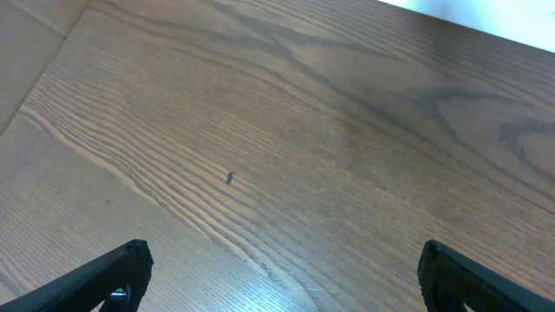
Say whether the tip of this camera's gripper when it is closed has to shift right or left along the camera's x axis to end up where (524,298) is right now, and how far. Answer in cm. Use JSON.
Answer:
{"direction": "right", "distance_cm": 5.2}

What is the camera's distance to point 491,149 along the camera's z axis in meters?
0.291

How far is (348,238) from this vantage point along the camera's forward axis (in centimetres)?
29.9

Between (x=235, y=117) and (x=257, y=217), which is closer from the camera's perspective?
(x=257, y=217)

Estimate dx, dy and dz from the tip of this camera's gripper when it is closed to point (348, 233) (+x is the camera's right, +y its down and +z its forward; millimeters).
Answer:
(74, 48, 204)

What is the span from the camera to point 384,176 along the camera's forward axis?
12.04 inches

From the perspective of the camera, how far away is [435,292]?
0.085m

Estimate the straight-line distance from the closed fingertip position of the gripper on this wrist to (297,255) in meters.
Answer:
0.223

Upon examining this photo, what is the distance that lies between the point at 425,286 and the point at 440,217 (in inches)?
8.97

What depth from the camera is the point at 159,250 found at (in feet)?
1.103

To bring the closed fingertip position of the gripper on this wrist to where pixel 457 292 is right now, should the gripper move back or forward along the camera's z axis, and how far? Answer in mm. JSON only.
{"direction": "back", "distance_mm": 20}

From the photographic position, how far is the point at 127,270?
83 mm

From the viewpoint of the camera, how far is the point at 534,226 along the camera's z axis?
0.880 ft

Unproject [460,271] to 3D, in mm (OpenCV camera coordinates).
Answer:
(48, 30, 74)

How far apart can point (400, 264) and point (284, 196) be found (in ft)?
0.453

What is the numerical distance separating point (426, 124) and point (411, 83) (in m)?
0.051

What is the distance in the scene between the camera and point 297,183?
1.058 feet

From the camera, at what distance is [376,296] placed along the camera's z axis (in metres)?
0.281

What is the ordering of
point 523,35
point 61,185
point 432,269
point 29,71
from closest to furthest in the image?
point 432,269 < point 523,35 < point 61,185 < point 29,71

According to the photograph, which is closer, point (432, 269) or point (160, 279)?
point (432, 269)

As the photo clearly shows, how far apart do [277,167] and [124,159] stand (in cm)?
20.9

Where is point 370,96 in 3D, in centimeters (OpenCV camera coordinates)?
(10.7, -7.0, 32.9)

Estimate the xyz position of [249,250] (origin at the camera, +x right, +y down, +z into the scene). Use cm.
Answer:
(-3.4, 10.5, 31.6)

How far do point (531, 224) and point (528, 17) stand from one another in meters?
0.228

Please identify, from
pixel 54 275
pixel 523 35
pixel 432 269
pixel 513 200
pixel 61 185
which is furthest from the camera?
pixel 61 185

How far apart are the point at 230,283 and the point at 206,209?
0.088m

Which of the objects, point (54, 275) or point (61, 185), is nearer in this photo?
point (54, 275)
